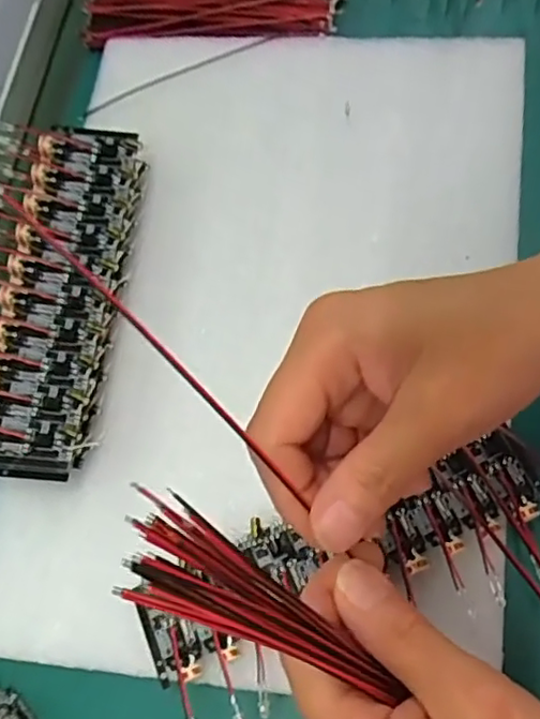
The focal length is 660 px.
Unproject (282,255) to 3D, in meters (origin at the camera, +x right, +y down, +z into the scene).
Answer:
(0.007, -0.047, 0.318)

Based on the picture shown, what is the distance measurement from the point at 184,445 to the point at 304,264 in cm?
10.1

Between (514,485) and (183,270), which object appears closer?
(514,485)

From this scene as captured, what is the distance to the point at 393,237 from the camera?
1.009 ft

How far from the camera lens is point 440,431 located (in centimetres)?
16.3

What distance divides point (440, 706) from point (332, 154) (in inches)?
10.22

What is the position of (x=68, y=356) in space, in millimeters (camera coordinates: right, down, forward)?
(-85, 0, 292)

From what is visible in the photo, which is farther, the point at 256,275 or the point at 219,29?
the point at 219,29

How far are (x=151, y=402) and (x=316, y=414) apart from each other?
0.136m

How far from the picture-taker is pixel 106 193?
12.76 inches

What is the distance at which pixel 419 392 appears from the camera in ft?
0.538

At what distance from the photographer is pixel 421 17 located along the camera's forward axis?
0.379 meters

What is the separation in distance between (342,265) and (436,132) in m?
0.078

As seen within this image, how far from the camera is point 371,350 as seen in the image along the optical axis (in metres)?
0.170

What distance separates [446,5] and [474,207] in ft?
0.459

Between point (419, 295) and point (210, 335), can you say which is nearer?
point (419, 295)

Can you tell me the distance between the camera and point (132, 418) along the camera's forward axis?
0.954 feet

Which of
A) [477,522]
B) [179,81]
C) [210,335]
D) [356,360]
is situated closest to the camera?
[356,360]

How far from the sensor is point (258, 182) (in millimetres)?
338

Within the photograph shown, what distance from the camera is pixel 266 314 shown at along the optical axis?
1.000 ft

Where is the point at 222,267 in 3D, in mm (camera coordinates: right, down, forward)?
(-21, -41, 320)

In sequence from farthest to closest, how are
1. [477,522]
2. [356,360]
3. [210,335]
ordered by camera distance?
[210,335] → [477,522] → [356,360]

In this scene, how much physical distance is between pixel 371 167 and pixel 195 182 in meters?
0.087
